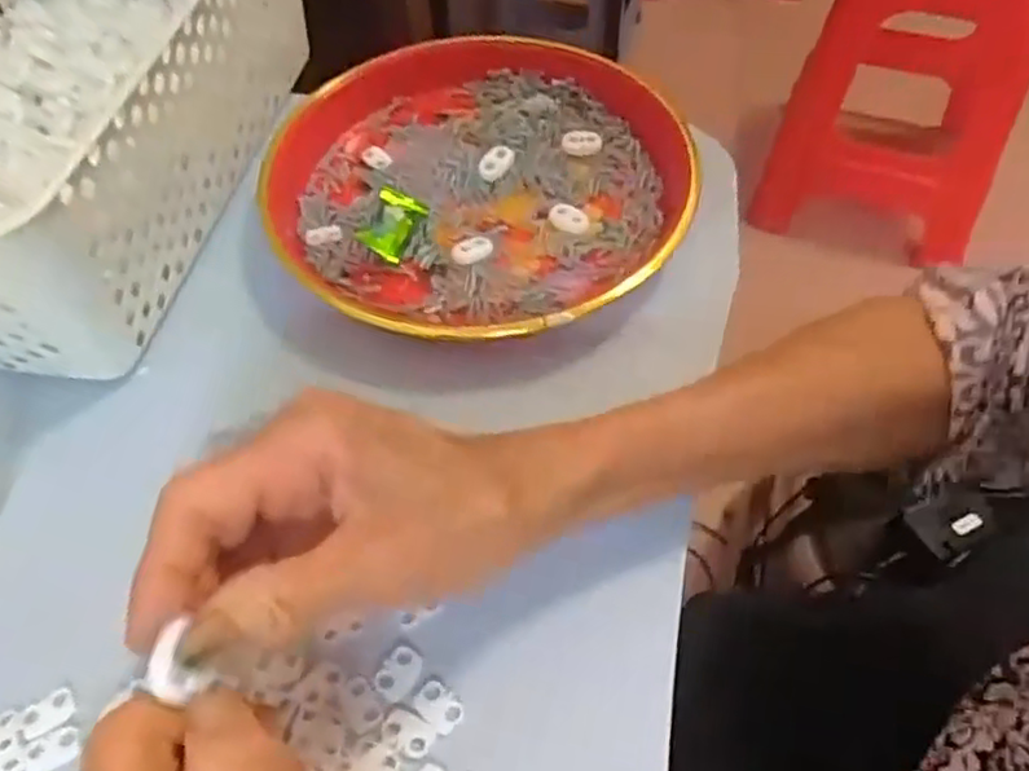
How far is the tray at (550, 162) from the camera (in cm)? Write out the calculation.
Edges: (257, 189), (699, 189)
Physical size ≈ 23.4 cm
Apparent size = 699 − 257 = 442 px
Focal length ≈ 800 px
Depth = focal length × physical size / apparent size = 800 × 23.4 / 442 = 42.4 cm
